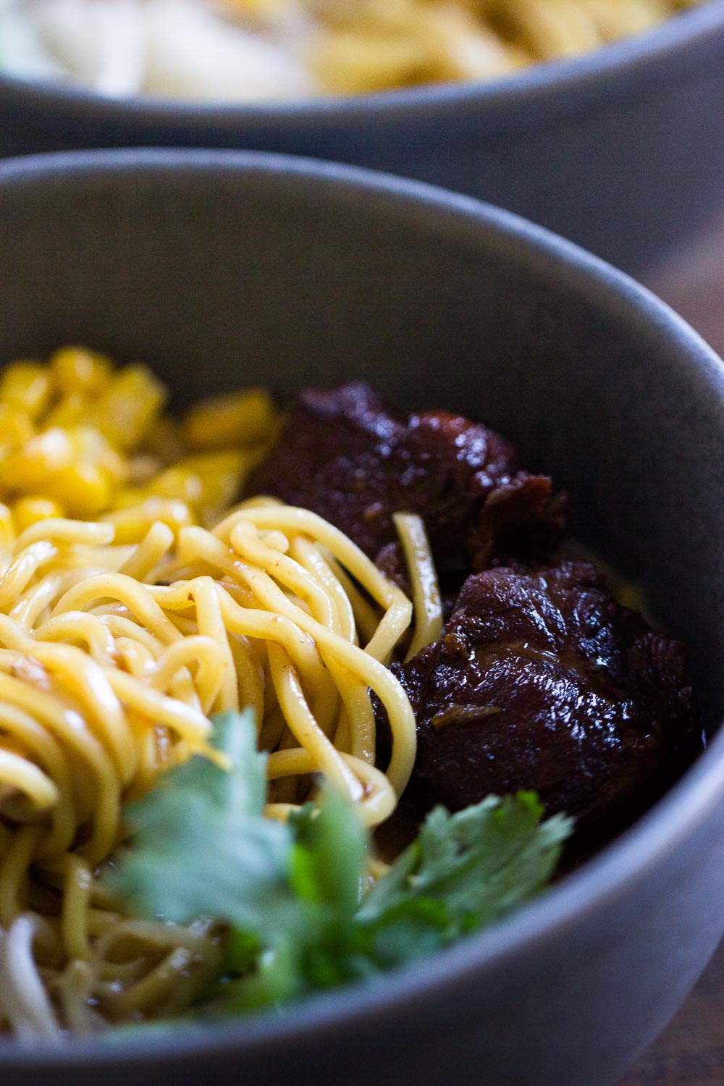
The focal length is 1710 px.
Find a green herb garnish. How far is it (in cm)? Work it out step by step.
Position in the image: (321, 875)
Endpoints: (119, 866), (541, 885)
Span in pixels = √((541 - 119)² + (885 - 866)²) = 422 px
Real span ≈ 5.5 cm
Distance from the camera = focal length · real span / span in pixels = 1710 · 5.5 / 422 = 22.3 cm
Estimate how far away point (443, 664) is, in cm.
27.6
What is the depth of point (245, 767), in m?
0.229
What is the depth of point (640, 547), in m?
0.309
